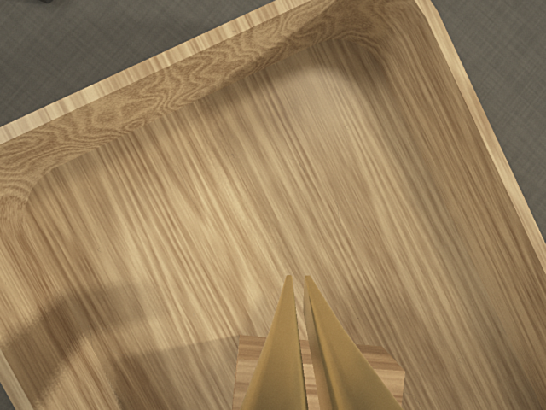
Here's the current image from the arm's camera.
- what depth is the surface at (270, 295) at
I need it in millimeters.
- around 155 mm
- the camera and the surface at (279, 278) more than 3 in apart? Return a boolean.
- true
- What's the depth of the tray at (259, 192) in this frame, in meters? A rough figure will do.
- around 0.15 m
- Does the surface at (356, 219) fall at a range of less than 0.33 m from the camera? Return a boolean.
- true
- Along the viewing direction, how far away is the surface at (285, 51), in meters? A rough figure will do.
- around 0.15 m
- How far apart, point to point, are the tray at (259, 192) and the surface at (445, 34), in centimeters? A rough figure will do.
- around 10 cm
